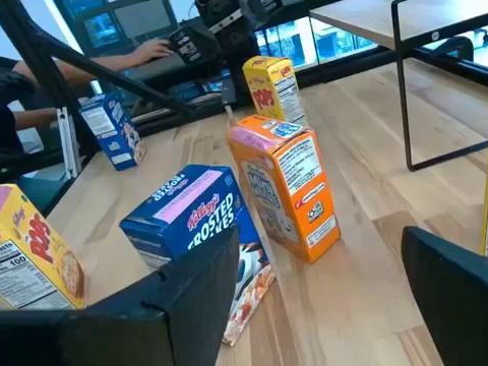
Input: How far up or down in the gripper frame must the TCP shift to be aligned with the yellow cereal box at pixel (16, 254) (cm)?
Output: 9.9 down
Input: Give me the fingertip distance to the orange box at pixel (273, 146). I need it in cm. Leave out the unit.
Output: 14.7
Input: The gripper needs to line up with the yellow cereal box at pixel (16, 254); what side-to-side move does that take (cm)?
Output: 24.8 to the left
